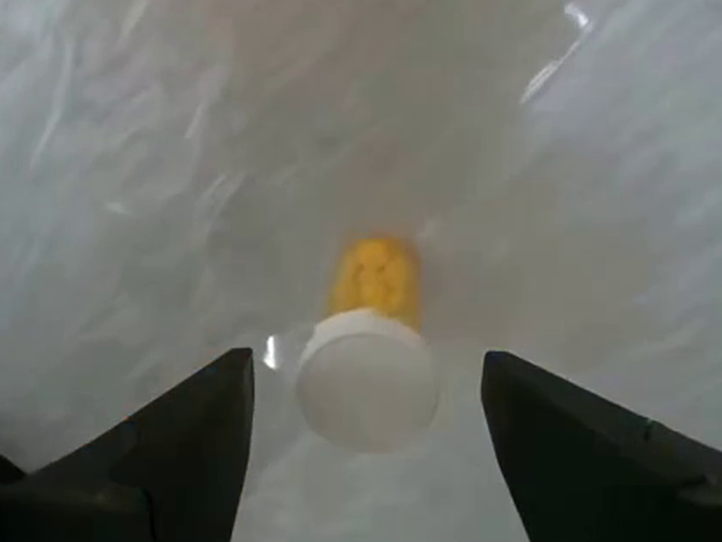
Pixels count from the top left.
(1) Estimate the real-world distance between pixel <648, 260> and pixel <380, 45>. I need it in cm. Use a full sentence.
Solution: The distance of pixel <648, 260> from pixel <380, 45> is about 11 cm.
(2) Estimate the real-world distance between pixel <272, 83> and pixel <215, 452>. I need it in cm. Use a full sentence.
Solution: The distance of pixel <272, 83> from pixel <215, 452> is about 12 cm.
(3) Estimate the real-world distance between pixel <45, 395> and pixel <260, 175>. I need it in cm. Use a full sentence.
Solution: The distance of pixel <45, 395> from pixel <260, 175> is about 12 cm.
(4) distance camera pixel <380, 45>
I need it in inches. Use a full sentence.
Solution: Pixel <380, 45> is at a depth of 6 in.
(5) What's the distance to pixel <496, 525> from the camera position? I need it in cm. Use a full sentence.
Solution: Looking through the camera, pixel <496, 525> is about 23 cm away.
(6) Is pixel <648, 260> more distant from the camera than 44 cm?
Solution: no
